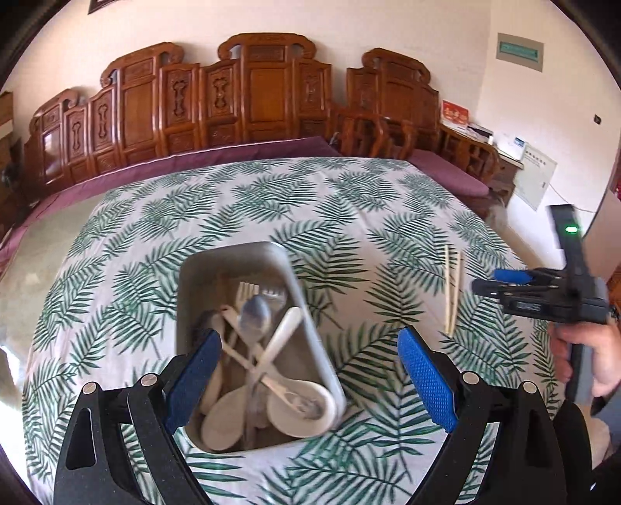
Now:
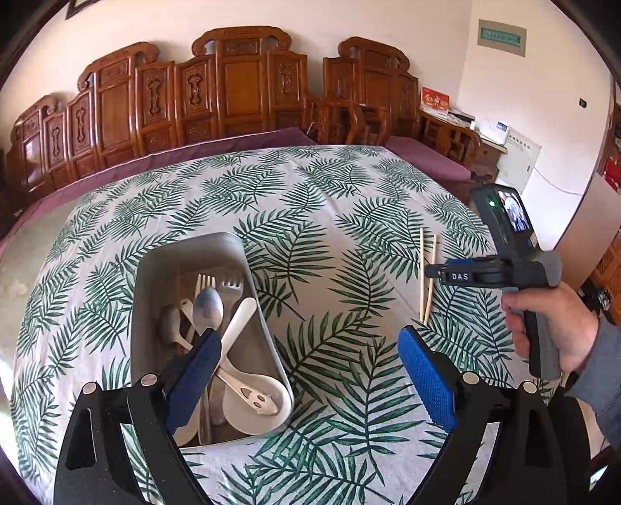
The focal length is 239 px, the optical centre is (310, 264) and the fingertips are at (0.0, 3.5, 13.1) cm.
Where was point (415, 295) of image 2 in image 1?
[441, 309]
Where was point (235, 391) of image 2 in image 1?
[279, 396]
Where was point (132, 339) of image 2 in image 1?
[171, 343]
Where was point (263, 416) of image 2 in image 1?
[307, 420]
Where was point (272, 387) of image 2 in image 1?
[316, 393]
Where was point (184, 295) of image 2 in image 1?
[225, 301]
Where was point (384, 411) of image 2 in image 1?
[414, 416]
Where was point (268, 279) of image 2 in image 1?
[307, 289]
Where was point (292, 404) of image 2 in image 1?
[339, 410]
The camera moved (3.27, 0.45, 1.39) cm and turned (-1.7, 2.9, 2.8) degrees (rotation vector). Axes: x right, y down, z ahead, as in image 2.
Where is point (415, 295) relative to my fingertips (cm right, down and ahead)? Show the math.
In image 1: (441, 309)
Lens distortion: too large to triangulate
Estimated depth: about 28.3 cm
Right of the camera: about 13.4 cm
Down from the camera: about 3.9 cm
Offset = (right, down, depth) - fingertips = (13.4, 3.9, 28.3) - (0.0, 3.5, 13.1) = (13.4, 0.4, 15.2) cm
Would the fingertips close on that exact spot? no
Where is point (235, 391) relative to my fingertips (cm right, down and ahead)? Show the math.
In image 1: (279, 396)
Lens distortion: too large to triangulate
Estimated depth: about 17.4 cm
Right of the camera: about -6.3 cm
Down from the camera: about 10.7 cm
Offset = (right, down, depth) - fingertips = (-6.3, 10.7, 17.4) - (0.0, 3.5, 13.1) = (-6.3, 7.2, 4.3) cm
Would the fingertips close on that exact spot? no
